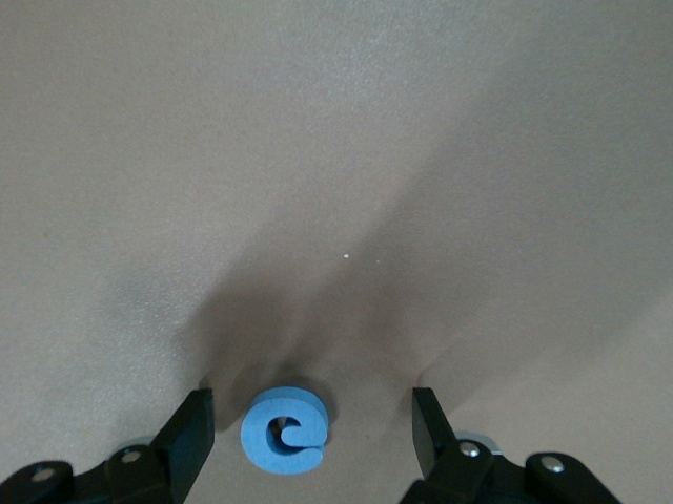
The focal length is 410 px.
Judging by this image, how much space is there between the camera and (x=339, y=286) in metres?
0.15

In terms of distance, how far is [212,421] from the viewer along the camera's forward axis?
0.15m

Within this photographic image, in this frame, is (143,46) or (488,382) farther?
(488,382)

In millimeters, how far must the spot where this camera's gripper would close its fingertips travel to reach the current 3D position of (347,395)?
17

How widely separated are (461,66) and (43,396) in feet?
0.64

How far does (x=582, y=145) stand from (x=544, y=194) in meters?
0.02

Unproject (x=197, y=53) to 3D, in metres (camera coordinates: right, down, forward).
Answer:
(-0.047, -0.066, 0.133)

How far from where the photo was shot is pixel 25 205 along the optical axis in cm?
14.2

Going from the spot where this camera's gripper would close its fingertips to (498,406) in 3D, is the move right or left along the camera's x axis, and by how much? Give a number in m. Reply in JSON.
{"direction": "right", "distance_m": 0.073}

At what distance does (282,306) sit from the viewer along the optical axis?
0.15m

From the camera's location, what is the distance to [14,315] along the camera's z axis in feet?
0.49

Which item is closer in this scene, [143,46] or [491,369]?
[143,46]

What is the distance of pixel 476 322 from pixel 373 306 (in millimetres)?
39

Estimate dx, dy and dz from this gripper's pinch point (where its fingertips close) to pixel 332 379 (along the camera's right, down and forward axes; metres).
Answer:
(0.009, -0.012, -0.009)

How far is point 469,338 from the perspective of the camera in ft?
0.50

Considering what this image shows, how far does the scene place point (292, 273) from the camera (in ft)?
0.48

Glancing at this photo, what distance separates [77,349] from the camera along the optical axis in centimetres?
15.2

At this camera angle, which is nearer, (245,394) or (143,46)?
(143,46)

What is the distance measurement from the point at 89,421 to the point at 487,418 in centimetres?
15.5

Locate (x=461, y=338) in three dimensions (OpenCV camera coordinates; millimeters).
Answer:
(46, 32, 151)

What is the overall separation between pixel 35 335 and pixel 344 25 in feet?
0.52

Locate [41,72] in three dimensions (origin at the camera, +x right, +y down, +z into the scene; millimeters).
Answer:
(-99, -60, 134)

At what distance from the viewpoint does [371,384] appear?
155 millimetres

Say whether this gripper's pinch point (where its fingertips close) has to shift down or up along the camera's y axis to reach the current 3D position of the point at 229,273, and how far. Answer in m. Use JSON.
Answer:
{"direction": "up", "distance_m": 0.053}

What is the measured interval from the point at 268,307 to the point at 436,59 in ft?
0.34
